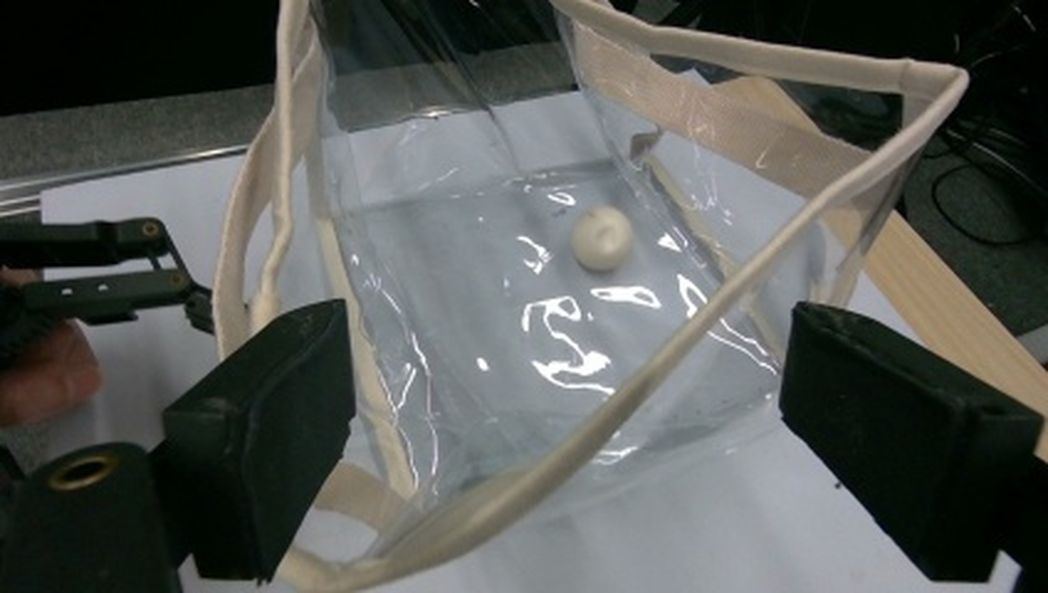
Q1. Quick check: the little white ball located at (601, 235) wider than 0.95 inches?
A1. Yes.

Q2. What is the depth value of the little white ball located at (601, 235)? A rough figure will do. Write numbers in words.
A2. Fourteen inches.

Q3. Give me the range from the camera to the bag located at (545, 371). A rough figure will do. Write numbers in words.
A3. Twelve inches.

